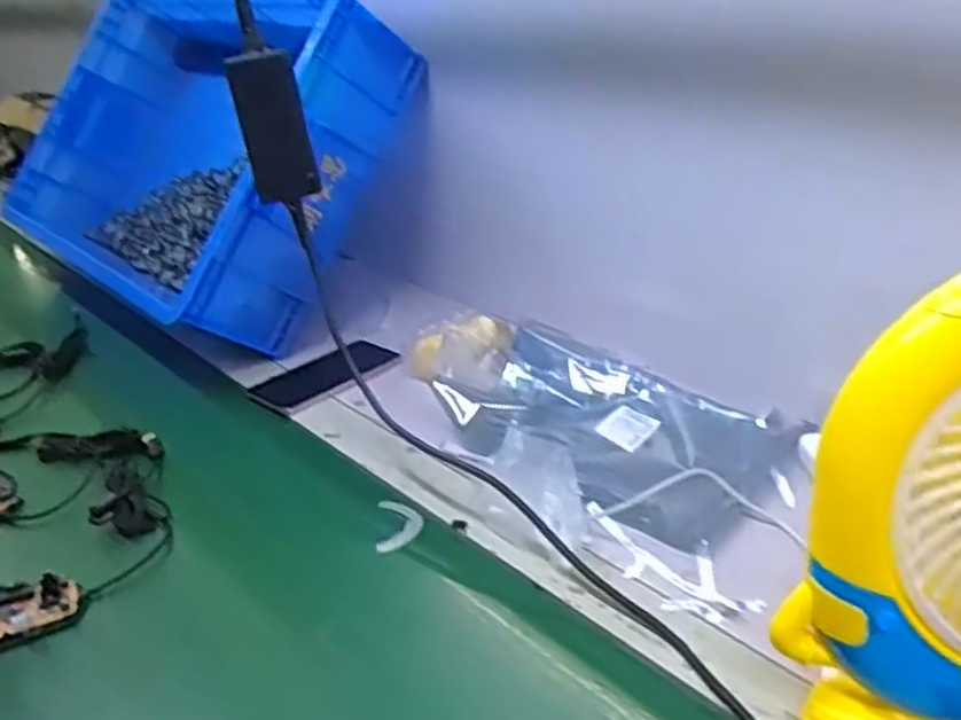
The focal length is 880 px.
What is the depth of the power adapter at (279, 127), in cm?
69.5
